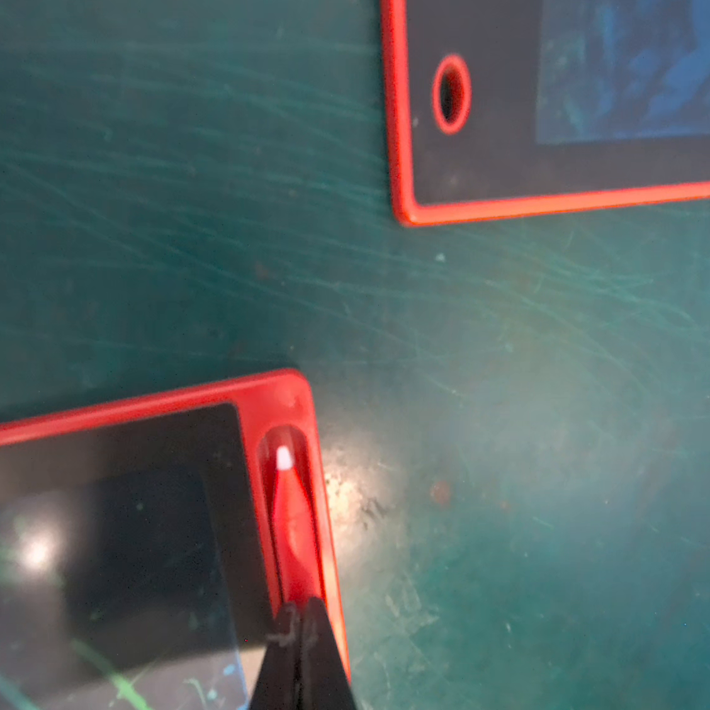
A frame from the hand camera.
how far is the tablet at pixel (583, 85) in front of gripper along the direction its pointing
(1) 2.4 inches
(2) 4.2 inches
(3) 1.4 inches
3
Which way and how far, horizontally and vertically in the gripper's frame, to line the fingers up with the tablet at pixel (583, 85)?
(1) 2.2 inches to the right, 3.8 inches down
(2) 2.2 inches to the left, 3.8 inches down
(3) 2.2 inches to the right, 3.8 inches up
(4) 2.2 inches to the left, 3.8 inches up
3
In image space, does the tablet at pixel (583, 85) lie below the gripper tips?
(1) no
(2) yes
1
